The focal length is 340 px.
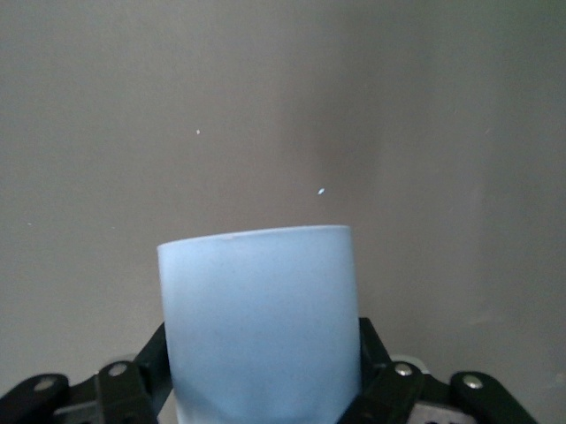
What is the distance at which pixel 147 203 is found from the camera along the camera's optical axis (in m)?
0.381

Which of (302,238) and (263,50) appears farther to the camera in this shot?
(263,50)

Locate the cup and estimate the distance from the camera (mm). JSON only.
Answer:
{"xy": [262, 321], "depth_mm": 100}

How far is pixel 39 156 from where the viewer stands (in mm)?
365

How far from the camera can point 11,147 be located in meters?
0.361

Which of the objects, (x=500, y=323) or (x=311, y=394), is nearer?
(x=311, y=394)

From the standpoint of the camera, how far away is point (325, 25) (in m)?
0.389

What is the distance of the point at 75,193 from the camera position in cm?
37.2

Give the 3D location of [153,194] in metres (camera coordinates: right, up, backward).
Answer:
(-0.148, 0.021, -0.381)

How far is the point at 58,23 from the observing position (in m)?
0.357

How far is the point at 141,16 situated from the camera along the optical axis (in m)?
0.365

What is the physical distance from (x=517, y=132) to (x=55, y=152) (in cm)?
54.3

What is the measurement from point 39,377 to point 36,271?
1.107ft

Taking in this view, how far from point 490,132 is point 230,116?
31.7 cm

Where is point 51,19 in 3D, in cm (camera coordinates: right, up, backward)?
(-24.5, 20.3, -35.6)

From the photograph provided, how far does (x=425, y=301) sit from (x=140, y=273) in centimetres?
34.5

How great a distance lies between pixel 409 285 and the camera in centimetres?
42.3

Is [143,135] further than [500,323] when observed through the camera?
No
